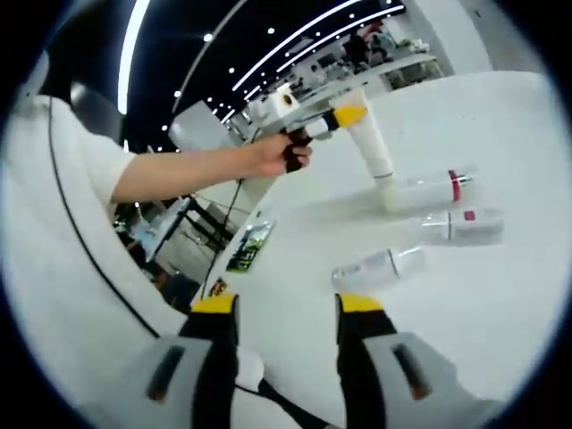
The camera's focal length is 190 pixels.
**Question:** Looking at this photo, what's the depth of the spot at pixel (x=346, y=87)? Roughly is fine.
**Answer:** approximately 1.9 m

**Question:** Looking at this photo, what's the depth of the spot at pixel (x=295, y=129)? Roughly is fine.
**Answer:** approximately 0.3 m

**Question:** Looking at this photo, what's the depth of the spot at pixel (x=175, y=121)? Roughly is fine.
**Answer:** approximately 3.5 m

